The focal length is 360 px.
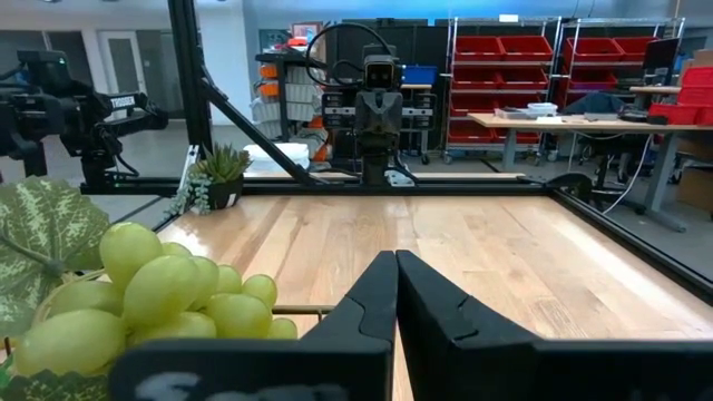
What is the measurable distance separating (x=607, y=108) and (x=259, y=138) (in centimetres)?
324.9

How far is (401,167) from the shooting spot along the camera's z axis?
806 millimetres

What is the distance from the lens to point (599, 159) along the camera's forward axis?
3.160m

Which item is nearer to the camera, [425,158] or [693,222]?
[693,222]

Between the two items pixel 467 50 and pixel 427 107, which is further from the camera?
pixel 467 50

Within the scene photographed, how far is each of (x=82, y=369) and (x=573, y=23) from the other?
5355 millimetres

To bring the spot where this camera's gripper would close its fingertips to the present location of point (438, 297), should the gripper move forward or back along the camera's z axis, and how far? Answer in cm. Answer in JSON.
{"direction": "back", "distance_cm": 3.6}

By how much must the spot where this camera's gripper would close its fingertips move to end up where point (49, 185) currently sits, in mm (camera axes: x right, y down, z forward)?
(-120, -25, 17)

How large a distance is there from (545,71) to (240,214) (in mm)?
4550

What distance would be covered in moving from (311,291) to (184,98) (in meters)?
0.503

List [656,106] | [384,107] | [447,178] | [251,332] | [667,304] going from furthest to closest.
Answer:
[656,106], [447,178], [384,107], [667,304], [251,332]

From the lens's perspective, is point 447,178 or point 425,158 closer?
point 447,178

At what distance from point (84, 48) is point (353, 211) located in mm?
5799

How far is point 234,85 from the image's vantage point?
16.563ft

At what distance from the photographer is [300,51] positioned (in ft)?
9.045

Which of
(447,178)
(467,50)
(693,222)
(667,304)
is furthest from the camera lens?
(467,50)

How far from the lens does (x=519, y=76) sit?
4.244 metres

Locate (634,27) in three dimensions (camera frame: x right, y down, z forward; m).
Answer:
(3.304, -2.102, 4.257)

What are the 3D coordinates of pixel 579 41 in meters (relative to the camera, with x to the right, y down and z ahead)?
(2.614, -1.901, 4.198)

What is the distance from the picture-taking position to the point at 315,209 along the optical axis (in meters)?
0.683

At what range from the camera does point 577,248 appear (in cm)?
51.8

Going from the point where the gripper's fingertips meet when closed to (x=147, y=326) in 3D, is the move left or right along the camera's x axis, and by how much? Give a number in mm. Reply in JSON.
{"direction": "left", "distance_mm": 68}

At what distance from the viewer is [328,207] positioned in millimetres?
696

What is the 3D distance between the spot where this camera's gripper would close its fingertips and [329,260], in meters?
0.396

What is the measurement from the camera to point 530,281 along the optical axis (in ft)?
1.442

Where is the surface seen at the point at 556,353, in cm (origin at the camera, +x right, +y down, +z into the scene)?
(1.9, 1.4, 3.4)

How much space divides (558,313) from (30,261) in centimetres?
42.7
